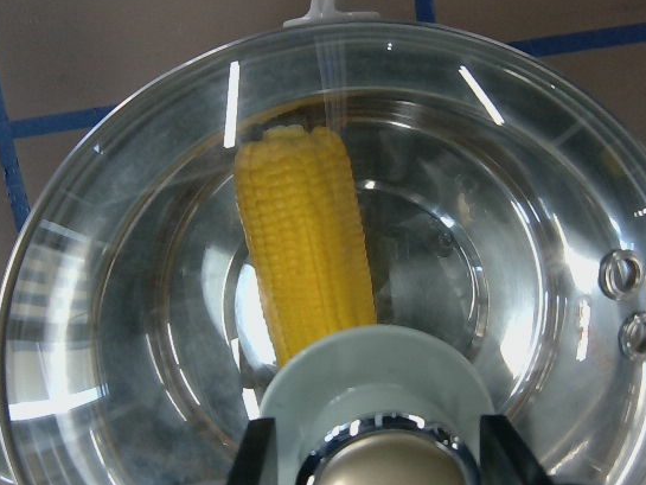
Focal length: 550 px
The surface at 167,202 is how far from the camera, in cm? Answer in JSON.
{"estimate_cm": 20.2}
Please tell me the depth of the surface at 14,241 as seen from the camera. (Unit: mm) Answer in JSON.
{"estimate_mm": 321}
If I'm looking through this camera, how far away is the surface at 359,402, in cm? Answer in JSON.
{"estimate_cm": 14.1}
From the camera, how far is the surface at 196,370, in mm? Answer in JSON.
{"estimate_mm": 265}
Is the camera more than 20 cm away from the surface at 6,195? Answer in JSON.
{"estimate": true}
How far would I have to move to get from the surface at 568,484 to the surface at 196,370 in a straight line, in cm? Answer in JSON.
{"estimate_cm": 19.0}
